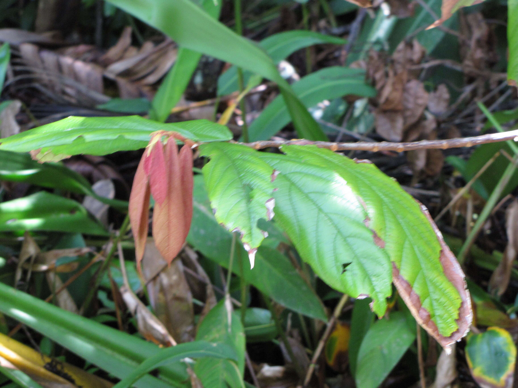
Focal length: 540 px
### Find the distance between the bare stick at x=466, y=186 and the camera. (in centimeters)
41.4 centimeters.

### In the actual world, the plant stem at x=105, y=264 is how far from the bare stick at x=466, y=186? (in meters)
0.285 meters.

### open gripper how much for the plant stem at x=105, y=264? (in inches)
0.2 inches.

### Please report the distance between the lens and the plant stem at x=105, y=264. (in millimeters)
425 millimeters.

